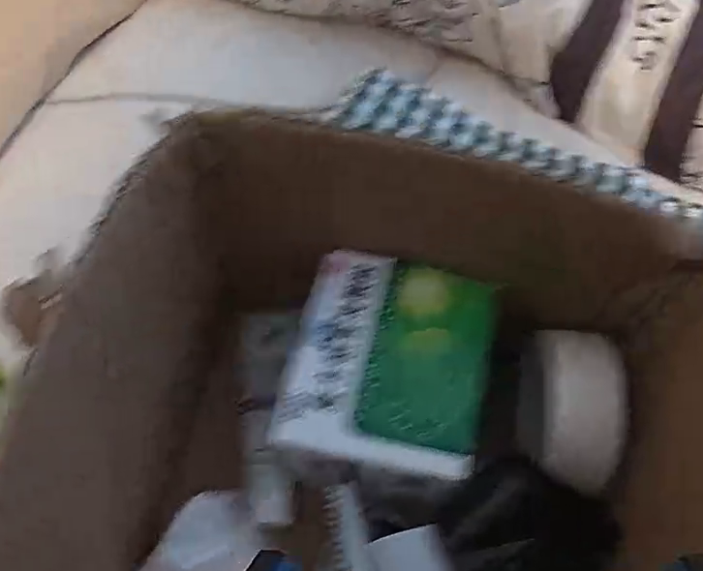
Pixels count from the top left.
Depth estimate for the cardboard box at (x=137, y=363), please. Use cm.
The camera is 22.6 cm from the cardboard box at (x=137, y=363).

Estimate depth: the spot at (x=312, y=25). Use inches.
The depth is 19.8 in.

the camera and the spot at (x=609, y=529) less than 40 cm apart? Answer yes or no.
yes

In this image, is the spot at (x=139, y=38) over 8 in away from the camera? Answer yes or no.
yes

